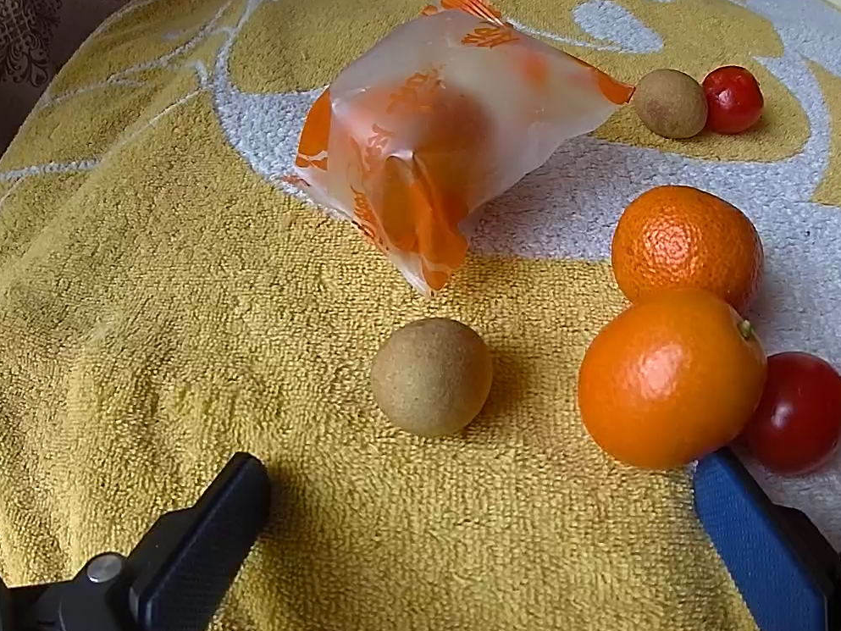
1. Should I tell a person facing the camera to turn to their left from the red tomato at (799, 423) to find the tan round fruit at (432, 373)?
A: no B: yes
A
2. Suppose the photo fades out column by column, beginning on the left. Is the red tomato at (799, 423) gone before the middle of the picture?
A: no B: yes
A
